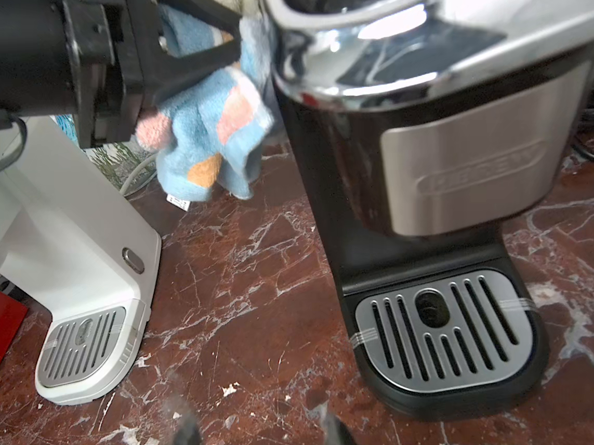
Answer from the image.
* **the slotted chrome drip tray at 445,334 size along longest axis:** 10.2 cm
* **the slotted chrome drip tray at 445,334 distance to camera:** 23.1 cm
